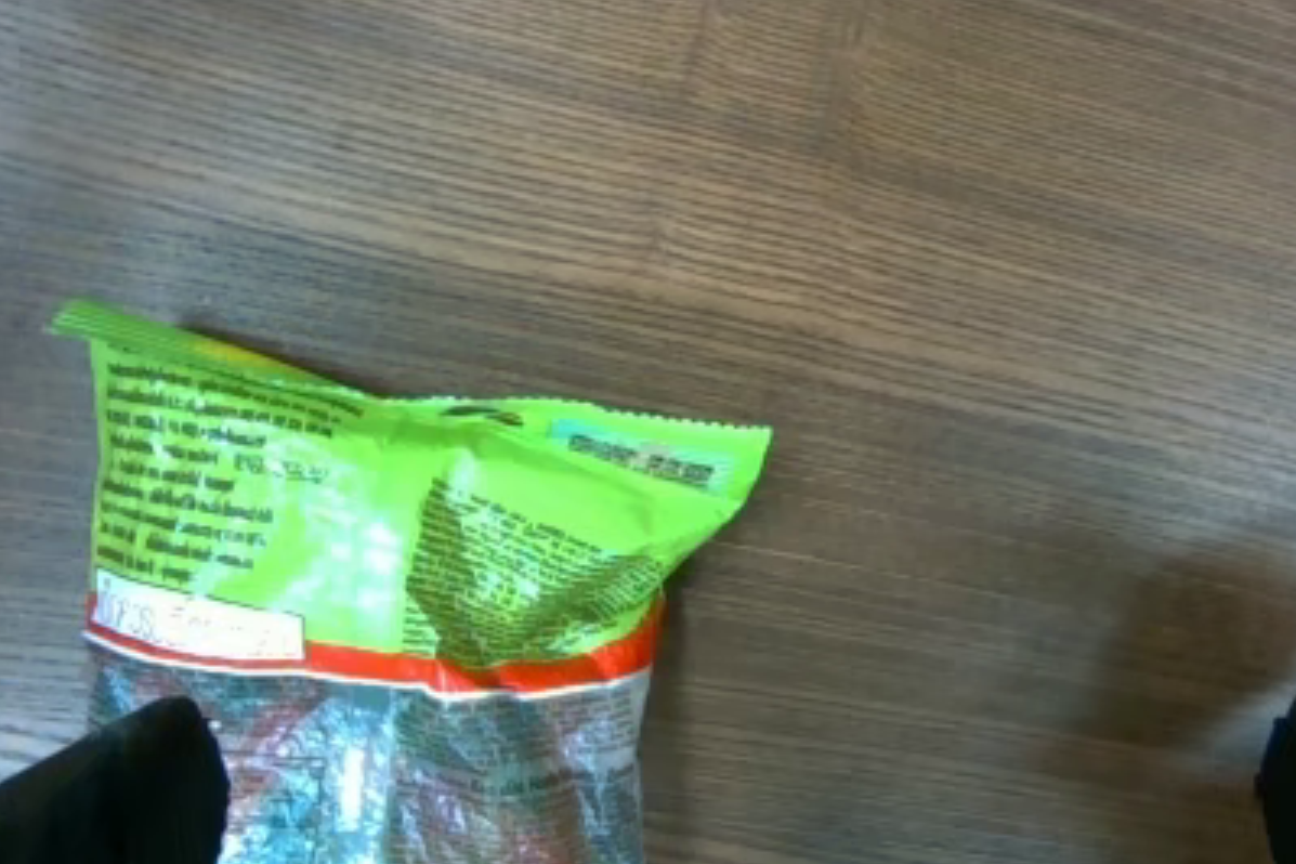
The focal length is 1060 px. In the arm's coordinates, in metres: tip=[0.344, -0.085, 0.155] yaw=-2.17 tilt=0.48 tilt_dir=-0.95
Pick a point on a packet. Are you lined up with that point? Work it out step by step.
Packet: pixel (381, 563)
Spot straight below the gripper: (634, 532)
Gap right in the image ≈ -0.052 m
Gap up in the image ≈ -0.004 m
Image right, in the arm's axes = (cos(yaw), sin(yaw)) = (cos(-2.17), sin(-2.17)) = (-0.564, -0.826)
Image up, in the arm's axes = (-sin(yaw), cos(yaw)) = (0.826, -0.564)
Move = gap right · image right + gap up · image up = -0.052 · (-0.564, -0.826) + (-0.004) · (0.826, -0.564) = (0.026, 0.045) m
New position = tip + move = (0.344, -0.085) + (0.026, 0.045) = (0.370, -0.040) m
Length of the move = √(0.026² + 0.045²) = 0.052 m
Lined up (within 0.02 m)? 0.052 ≥ 0.02, so no
